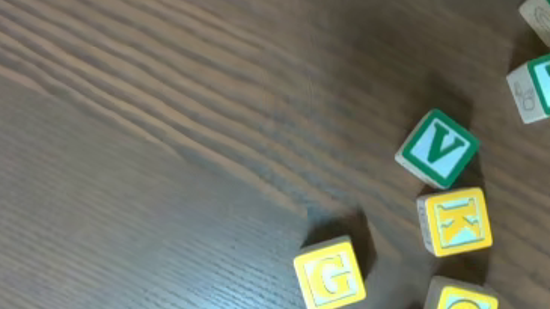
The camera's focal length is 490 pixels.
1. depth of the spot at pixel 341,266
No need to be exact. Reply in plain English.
Depth: 0.24 meters.
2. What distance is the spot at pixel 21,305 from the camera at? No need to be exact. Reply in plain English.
That's 0.29 meters.
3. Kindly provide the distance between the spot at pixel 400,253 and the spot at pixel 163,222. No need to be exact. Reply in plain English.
That's roughly 0.13 meters.
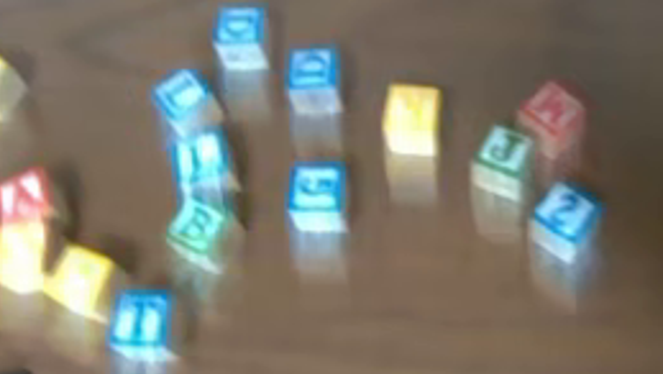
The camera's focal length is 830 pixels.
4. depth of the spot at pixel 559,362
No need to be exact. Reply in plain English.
Depth: 0.44 meters.
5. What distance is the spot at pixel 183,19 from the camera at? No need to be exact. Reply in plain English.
That's 0.59 meters.
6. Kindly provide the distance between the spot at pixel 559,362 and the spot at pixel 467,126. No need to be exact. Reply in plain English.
That's roughly 0.15 meters.
